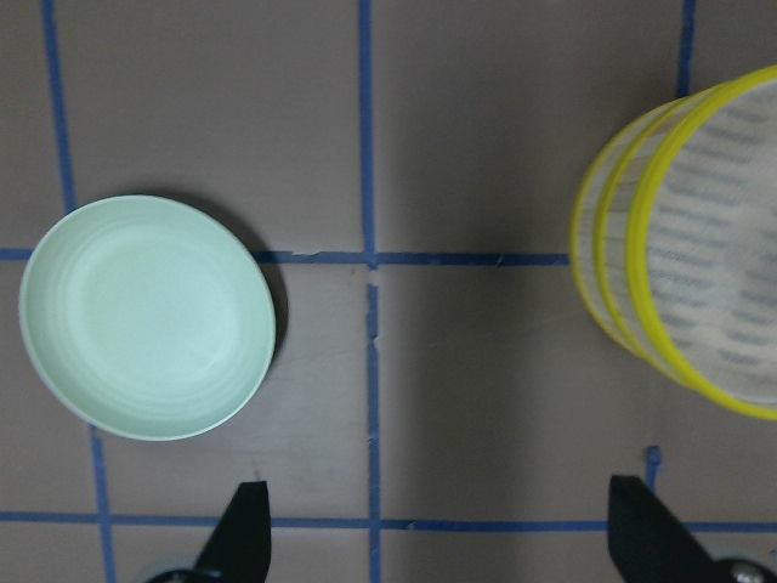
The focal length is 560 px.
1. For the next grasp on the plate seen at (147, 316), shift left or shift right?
I'd say left.
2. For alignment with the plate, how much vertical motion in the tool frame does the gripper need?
Roughly 0.004 metres up.
